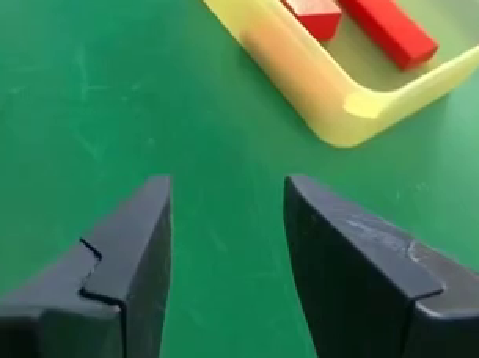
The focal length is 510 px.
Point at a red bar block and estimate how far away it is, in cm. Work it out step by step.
Position in the image: (380, 18)
Edge pixels: (370, 36), (399, 8)
Apparent span = √((399 − 370)² + (36 − 8)²) = 40 px
Physical span ≈ 2.6 cm
Distance = focal length × physical span ÷ apparent span = 510 × 2.6 ÷ 40 = 33.1 cm
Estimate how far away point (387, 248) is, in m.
0.071
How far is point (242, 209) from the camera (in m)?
0.273
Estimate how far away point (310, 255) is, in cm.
8.8
